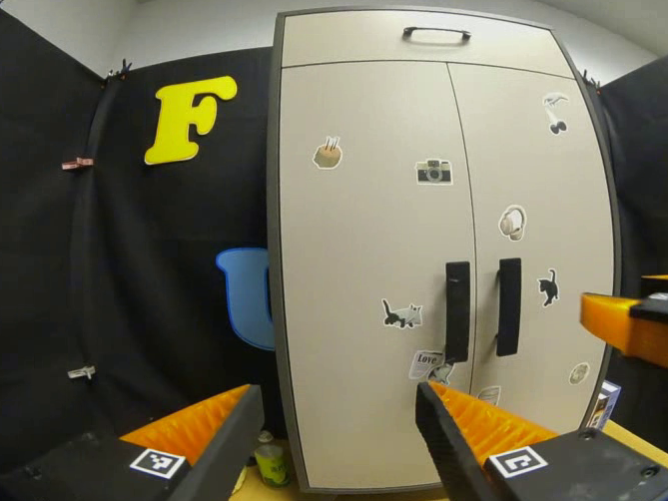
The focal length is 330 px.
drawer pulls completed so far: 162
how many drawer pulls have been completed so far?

162 drawer pulls

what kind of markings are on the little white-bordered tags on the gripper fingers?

black and white square patterns

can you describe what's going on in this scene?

a gripper with orange finger pads is facing a tall, light-coloured cabinet with dark edges and handles, and its doors are decorated with stickers like cats and a camera. black fabric hangs around it, with a yellow letter f and a blue u-shaped piece on the left.

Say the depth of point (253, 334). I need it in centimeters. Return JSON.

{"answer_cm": 78.8}

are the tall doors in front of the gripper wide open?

no, they're closed

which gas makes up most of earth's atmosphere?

nitrogen

